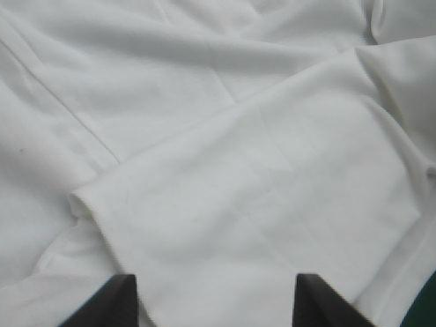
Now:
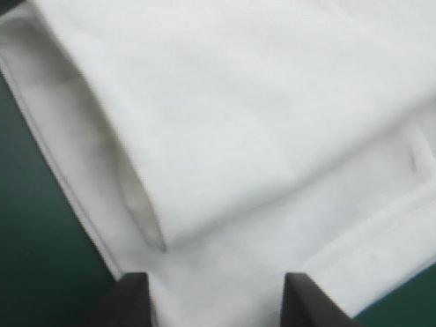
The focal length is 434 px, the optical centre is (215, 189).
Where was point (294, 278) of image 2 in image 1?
on the gripper
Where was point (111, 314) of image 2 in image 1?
on the gripper
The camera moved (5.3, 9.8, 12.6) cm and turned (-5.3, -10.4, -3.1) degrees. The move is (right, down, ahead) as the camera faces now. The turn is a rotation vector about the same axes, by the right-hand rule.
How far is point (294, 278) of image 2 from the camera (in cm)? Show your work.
In image 1: it moves with the camera, so can't triangulate
Depth by eye: about 11.2 cm
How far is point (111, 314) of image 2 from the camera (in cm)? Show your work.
In image 1: it moves with the camera, so can't triangulate
Depth by eye: about 9.2 cm
